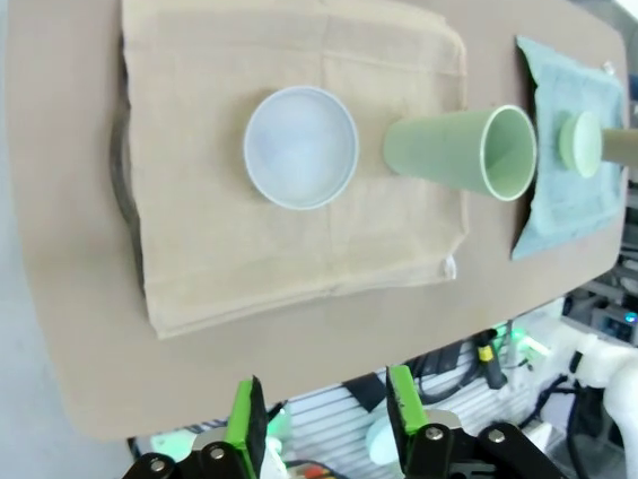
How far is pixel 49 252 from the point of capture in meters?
0.326

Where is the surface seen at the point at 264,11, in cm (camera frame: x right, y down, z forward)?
(-5.4, -23.8, 38.2)

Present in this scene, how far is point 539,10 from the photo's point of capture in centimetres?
64.8

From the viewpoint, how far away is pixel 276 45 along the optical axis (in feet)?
1.302

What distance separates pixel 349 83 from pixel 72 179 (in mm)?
316

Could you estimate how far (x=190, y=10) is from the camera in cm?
34.1

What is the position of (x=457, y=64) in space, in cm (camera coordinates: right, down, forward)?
(20.8, -25.9, 55.0)

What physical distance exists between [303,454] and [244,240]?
1.837 feet

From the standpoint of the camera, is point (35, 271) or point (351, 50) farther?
point (351, 50)

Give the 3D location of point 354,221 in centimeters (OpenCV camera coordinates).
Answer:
(4.3, -2.1, 49.9)

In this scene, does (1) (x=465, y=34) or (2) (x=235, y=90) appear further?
(1) (x=465, y=34)

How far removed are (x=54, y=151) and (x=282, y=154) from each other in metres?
0.225

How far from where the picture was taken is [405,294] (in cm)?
60.9

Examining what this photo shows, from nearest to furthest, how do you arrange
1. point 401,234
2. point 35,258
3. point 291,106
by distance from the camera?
1. point 35,258
2. point 291,106
3. point 401,234

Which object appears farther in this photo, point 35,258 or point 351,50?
point 351,50

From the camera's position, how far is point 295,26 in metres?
0.404

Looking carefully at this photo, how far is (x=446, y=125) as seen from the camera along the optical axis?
395mm

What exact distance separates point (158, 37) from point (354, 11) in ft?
0.769

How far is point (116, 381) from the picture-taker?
39.2cm

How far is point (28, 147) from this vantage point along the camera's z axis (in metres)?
0.295

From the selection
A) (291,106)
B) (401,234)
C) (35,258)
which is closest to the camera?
(35,258)

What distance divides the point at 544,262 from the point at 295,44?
2.335 feet

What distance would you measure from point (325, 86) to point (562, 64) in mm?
545
